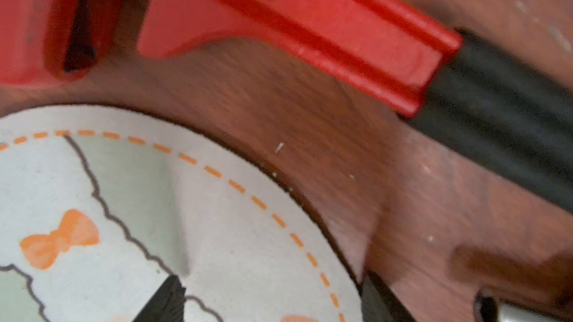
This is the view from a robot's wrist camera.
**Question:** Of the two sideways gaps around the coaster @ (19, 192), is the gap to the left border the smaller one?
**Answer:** yes

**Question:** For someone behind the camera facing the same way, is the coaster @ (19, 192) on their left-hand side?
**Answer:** yes

